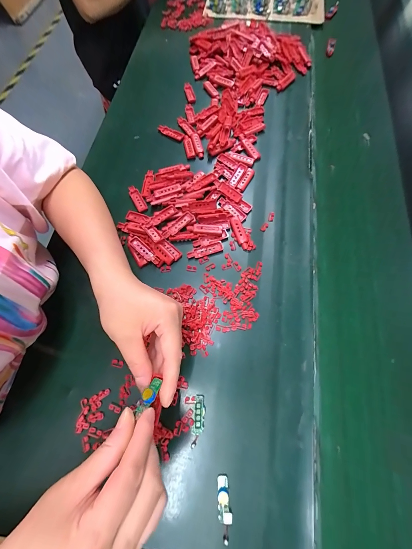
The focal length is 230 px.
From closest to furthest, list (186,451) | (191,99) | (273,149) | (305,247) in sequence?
1. (186,451)
2. (305,247)
3. (273,149)
4. (191,99)

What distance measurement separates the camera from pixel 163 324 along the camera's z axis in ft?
0.70

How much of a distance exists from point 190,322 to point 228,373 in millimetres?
81

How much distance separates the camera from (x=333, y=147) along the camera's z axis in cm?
43.0

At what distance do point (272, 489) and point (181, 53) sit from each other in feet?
2.62

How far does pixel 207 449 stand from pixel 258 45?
29.46 inches

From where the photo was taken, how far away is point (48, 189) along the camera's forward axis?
29.4 centimetres

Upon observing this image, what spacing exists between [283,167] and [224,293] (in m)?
0.25

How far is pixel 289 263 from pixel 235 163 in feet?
0.65

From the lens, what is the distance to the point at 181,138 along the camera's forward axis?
432mm

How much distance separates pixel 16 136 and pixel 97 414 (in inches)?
12.56

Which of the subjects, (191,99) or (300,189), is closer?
(300,189)

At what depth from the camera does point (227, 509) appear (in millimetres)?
245

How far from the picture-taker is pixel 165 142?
1.441 ft

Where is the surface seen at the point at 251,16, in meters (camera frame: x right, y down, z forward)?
(0.118, -0.656, 0.578)

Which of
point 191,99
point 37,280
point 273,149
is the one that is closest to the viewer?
point 37,280

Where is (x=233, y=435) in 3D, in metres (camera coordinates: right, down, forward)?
(0.032, 0.184, 0.271)

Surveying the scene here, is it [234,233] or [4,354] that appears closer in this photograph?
[4,354]

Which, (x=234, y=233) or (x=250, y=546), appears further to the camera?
(x=234, y=233)

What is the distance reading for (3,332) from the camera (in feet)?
0.70

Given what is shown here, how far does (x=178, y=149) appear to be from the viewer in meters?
0.43

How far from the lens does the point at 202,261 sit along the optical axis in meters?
0.35

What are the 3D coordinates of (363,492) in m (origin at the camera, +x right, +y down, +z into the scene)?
(0.176, 0.243, 0.261)
